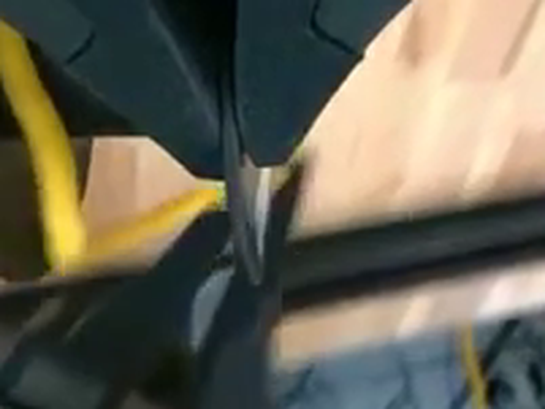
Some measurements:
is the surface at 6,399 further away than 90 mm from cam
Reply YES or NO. YES
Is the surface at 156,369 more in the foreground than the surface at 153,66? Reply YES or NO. NO
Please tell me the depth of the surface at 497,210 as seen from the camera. 614 mm
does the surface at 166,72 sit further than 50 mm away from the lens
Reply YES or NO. YES
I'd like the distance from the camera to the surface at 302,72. 78 mm
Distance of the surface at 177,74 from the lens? 80 mm
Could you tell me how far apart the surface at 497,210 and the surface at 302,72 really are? 559 mm
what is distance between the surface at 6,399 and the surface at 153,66 149 mm
